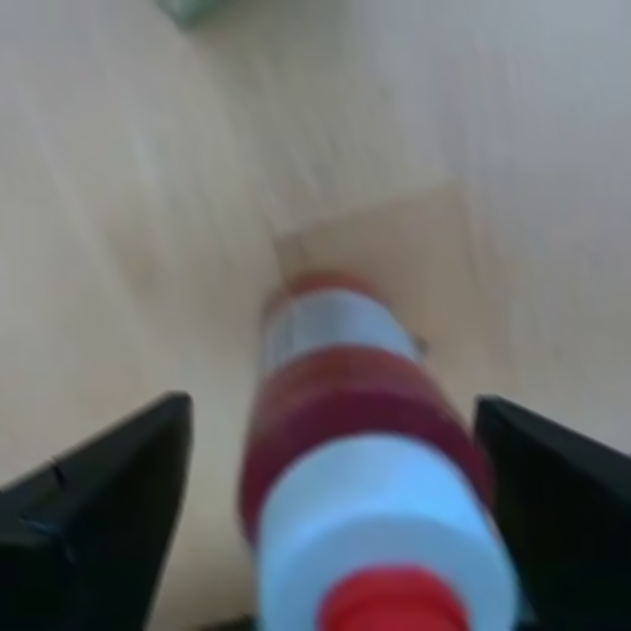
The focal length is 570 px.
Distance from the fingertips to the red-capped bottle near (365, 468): 4.9 cm.
